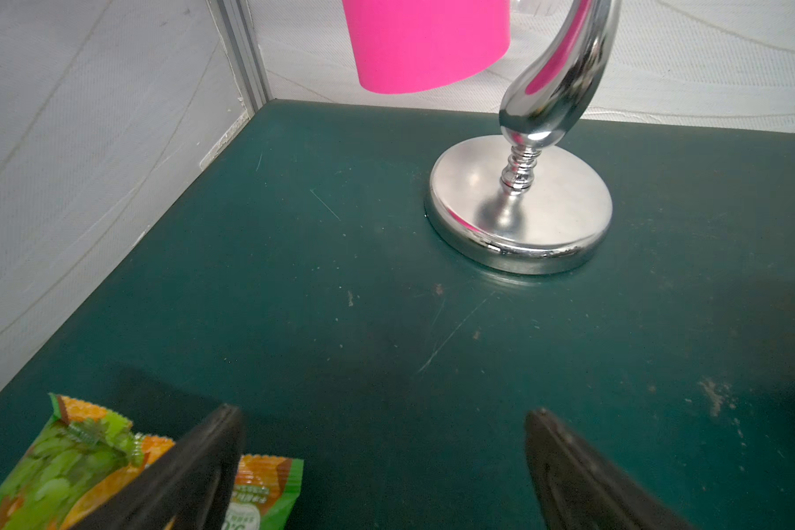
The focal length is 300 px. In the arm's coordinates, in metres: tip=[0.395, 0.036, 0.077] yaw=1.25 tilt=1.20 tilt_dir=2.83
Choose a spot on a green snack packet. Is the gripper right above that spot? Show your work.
Green snack packet: at (79, 463)
Going straight down, the gripper lands at: (390, 466)
Offset right in the picture ≈ -0.130 m
Offset up in the picture ≈ -0.002 m
Picture right, in the arm's axes = (cos(yaw), sin(yaw)) = (cos(1.25), sin(1.25)) = (0.315, 0.949)
Picture up, in the arm's axes = (-sin(yaw), cos(yaw)) = (-0.949, 0.315)
Move = offset right × picture right + offset up × picture up = -0.130 × (0.315, 0.949) + (-0.002) × (-0.949, 0.315) = (-0.039, -0.124) m
Target = tip + move = (0.395, 0.036) + (-0.039, -0.124) = (0.356, -0.088) m
Distance to move = √((-0.039)² + (-0.124)²) = 0.130 m
Lined up (within 0.02 m)? 0.130 ≥ 0.02, so no
